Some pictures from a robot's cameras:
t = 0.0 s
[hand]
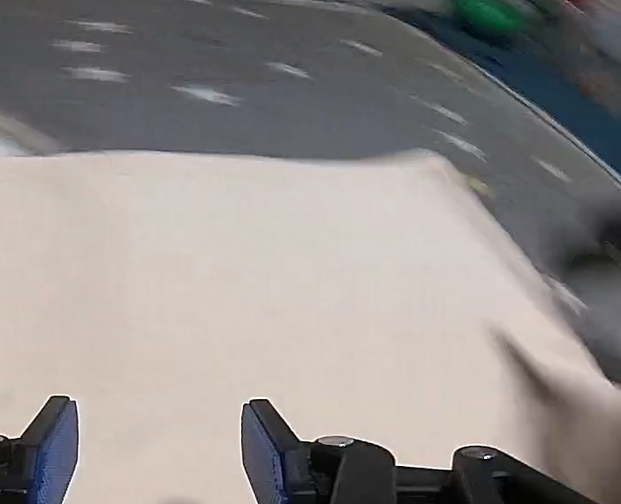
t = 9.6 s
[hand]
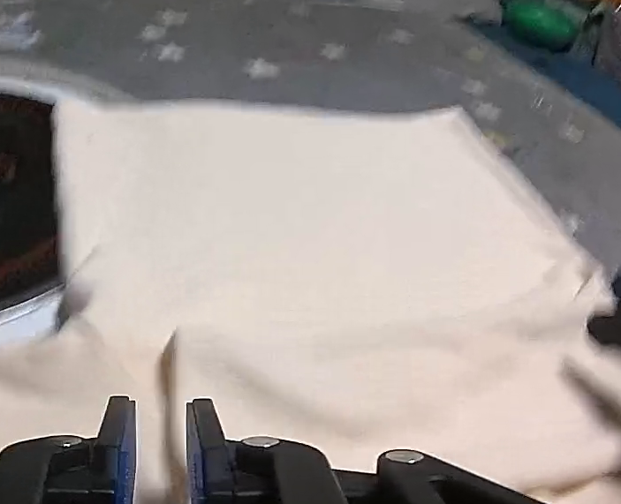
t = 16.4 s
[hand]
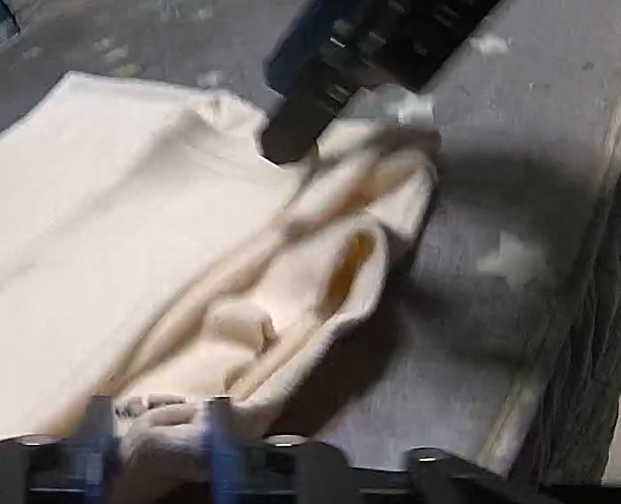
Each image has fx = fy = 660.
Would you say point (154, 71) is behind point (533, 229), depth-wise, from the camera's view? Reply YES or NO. YES
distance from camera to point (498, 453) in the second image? approx. 221mm
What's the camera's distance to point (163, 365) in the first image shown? approx. 224mm
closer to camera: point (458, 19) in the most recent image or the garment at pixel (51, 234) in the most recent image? point (458, 19) in the most recent image
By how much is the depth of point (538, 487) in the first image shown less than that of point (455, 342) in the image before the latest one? 173mm
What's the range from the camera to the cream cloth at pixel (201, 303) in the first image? approx. 255mm
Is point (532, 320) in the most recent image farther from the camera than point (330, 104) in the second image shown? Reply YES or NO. NO
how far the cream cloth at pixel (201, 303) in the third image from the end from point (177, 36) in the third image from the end approx. 305mm
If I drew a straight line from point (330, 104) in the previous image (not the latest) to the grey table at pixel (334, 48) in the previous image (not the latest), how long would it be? approx. 140mm
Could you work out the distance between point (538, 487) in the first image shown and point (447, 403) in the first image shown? approx. 169mm
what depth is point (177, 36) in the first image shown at approx. 487mm
